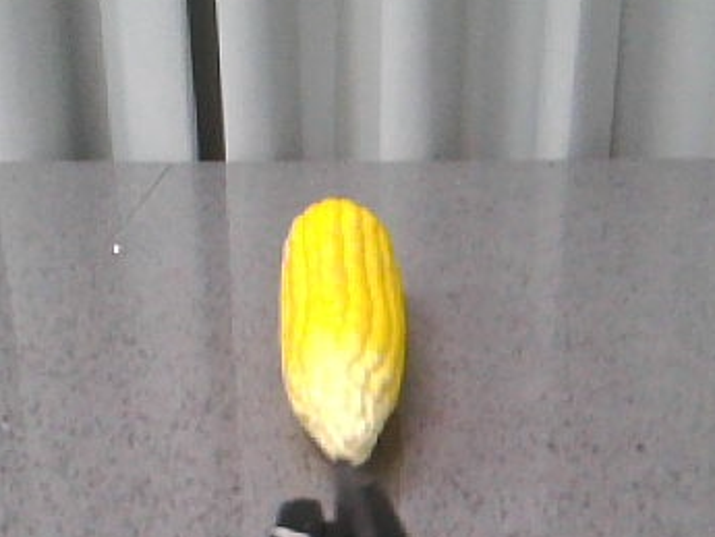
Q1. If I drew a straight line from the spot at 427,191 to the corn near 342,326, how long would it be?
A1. 32.9 centimeters

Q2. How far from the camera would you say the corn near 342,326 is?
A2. 33.9 centimeters

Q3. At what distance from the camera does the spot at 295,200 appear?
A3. 64.3 centimeters

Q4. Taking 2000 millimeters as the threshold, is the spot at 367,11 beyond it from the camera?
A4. Nope

